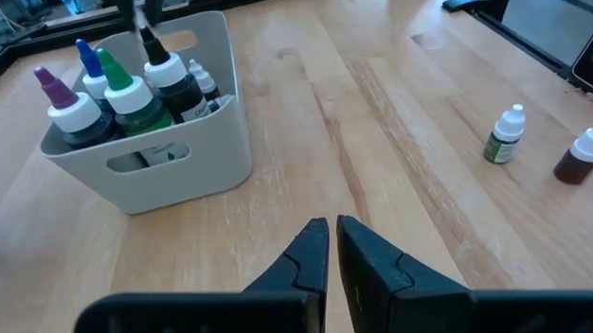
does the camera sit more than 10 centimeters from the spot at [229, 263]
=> Yes
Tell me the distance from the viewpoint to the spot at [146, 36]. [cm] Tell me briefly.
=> About 21.4 centimeters from the camera.
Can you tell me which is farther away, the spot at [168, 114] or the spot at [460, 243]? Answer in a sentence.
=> The more distant is the spot at [168, 114].
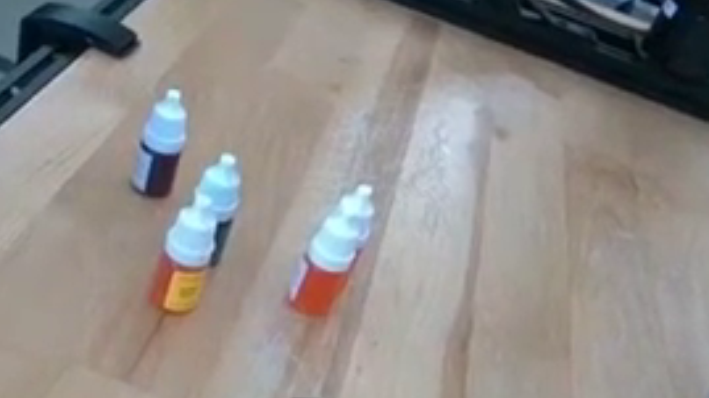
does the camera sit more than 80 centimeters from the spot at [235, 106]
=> No
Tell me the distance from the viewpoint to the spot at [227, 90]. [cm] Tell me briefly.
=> About 47.8 centimeters from the camera.
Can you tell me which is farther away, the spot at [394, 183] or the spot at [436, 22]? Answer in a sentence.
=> The more distant is the spot at [436, 22].
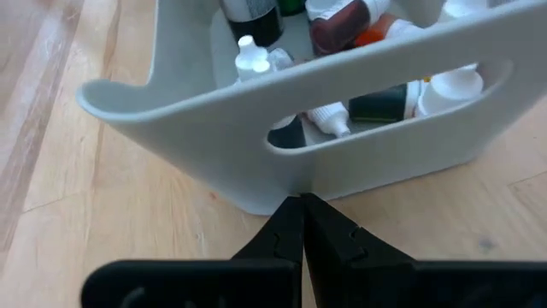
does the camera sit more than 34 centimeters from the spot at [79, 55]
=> No
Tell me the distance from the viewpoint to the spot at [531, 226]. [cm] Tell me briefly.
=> About 10.1 centimeters from the camera.
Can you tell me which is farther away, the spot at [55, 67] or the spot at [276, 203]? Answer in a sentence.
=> The more distant is the spot at [55, 67].
